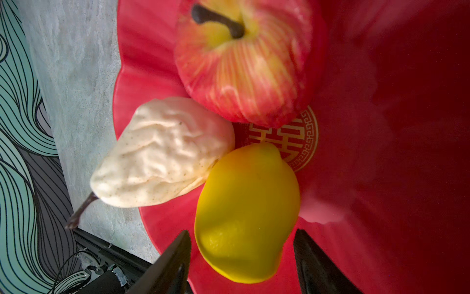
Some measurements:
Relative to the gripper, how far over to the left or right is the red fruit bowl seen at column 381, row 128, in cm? right by 7.7
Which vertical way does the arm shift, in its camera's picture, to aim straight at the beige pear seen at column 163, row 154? up
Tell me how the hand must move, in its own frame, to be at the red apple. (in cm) right by 0.1; up by 8.5; back by 0.1
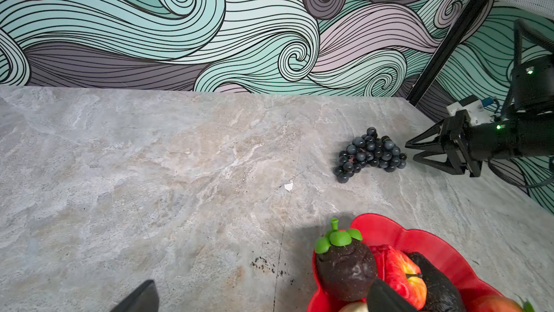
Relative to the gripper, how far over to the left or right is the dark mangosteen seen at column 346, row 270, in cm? right by 8.3
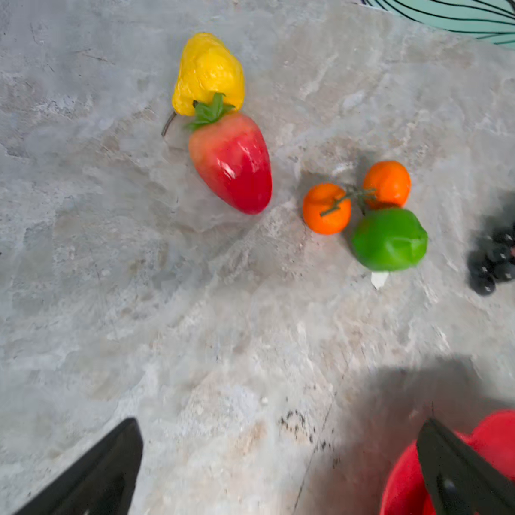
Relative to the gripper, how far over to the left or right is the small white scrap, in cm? right by 9.6
